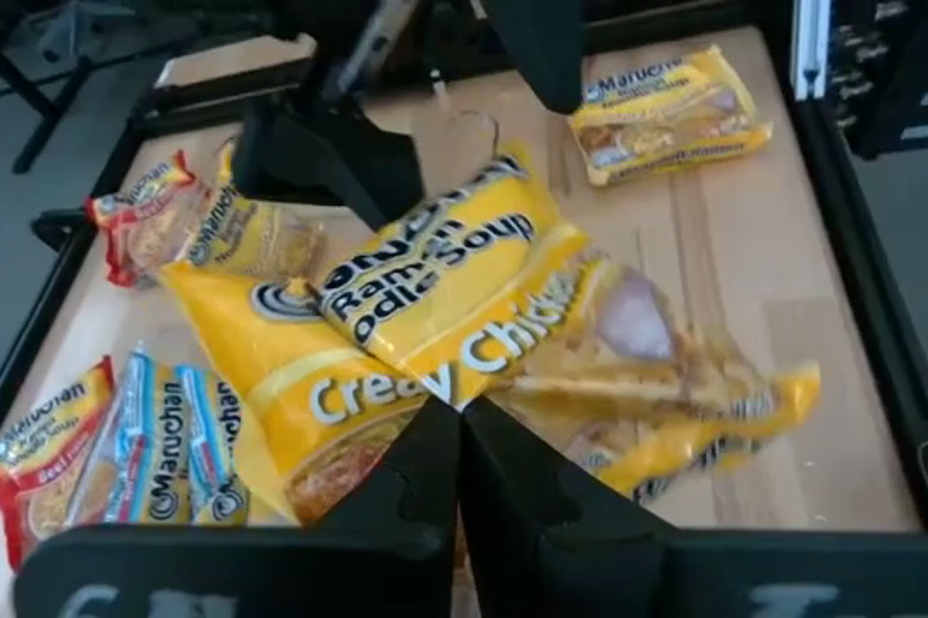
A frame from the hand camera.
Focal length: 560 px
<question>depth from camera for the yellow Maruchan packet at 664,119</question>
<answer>44.1 cm</answer>
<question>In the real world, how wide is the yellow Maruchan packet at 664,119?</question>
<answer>13.2 cm</answer>
